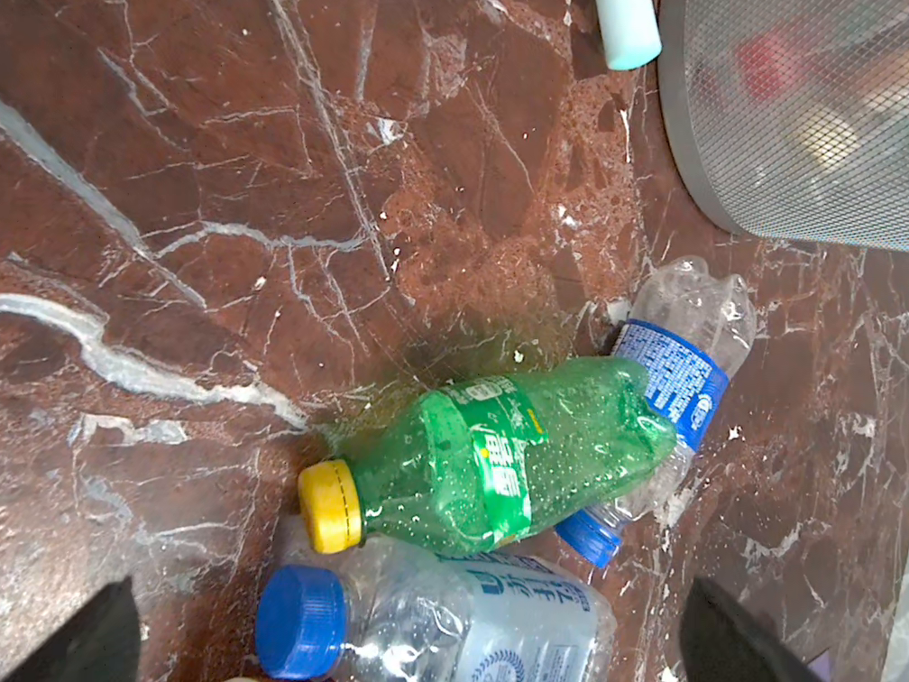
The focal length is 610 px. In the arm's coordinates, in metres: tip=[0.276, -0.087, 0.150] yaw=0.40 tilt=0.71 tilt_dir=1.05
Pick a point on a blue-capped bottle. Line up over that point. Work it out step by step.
Blue-capped bottle: at (463, 650)
Where the gripper would land: (169, 408)
Offset right in the picture: about 0.087 m
Offset up in the picture: about -0.086 m
Picture right, in the arm's axes = (cos(yaw), sin(yaw)) = (cos(0.40), sin(0.40)) = (0.921, 0.389)
Picture up, in the arm's axes = (-sin(yaw), cos(yaw)) = (-0.389, 0.921)
Move = offset right * picture right + offset up * picture up = 0.087 * (0.921, 0.389) + (-0.086) * (-0.389, 0.921) = (0.114, -0.045) m
Goal = tip + move = (0.276, -0.087) + (0.114, -0.045) = (0.390, -0.132) m
Length of the move = sqrt(0.114^2 + (-0.045)^2) = 0.123 m
Lined up before moving (within 0.02 m)? 0.123 >= 0.02, so no
